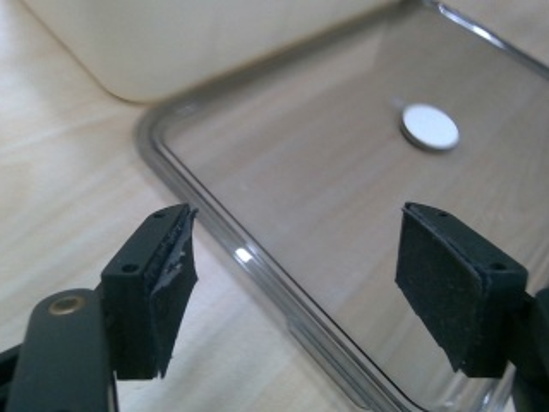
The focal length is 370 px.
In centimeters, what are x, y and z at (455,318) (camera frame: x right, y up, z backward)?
(3.7, -2.3, -7.7)

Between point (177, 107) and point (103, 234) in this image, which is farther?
point (177, 107)

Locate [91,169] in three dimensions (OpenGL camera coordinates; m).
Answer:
(-0.089, 0.018, -0.178)

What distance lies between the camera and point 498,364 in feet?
0.238

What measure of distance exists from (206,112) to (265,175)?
0.053 metres

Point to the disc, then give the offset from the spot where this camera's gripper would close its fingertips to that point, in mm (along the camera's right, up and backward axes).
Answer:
(429,127), offset (92, 57, -124)

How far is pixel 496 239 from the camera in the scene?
0.202m

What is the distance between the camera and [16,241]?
0.153m

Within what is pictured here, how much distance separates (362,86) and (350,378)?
182 mm

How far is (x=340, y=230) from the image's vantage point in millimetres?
186

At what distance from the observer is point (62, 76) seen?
0.676 feet

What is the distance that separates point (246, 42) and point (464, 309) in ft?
0.639

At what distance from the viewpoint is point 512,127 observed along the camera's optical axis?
0.843 ft

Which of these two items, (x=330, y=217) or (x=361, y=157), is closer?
(x=330, y=217)

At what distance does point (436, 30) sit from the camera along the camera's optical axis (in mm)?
311

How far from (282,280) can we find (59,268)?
94 mm

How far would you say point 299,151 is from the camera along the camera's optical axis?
209 millimetres

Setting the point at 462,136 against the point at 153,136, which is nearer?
the point at 153,136
